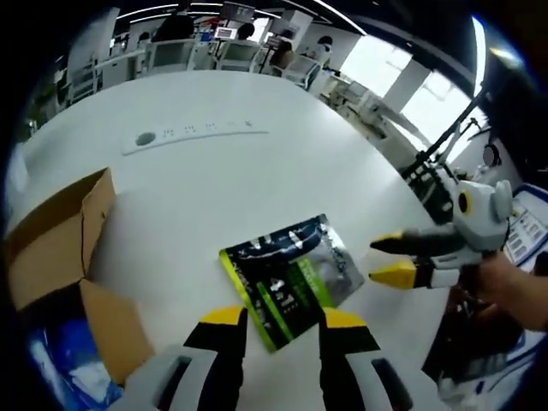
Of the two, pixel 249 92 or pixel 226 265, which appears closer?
pixel 226 265

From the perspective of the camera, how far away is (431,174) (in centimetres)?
54.2

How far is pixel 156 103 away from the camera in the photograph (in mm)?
302

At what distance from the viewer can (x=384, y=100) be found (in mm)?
3254

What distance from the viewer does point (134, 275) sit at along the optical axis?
0.448 ft

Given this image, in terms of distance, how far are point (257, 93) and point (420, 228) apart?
2.146 feet

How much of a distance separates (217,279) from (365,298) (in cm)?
19.7

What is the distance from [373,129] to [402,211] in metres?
4.241

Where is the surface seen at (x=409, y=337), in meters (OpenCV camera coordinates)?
(0.220, 0.202, 0.205)

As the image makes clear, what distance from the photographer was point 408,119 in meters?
3.075

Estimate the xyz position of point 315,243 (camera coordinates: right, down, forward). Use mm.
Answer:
(43, 29, 232)

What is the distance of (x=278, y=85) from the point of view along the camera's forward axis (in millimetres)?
638

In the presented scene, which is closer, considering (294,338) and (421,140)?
(294,338)

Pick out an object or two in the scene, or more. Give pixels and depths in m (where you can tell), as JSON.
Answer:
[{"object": "flat strip", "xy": [193, 137], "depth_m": 0.272}, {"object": "cardboard shoe box", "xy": [61, 243]}, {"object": "white table", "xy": [214, 180], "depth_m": 0.238}]

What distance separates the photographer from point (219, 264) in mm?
182

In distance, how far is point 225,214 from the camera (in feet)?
0.711

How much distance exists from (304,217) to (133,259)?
23.1 cm
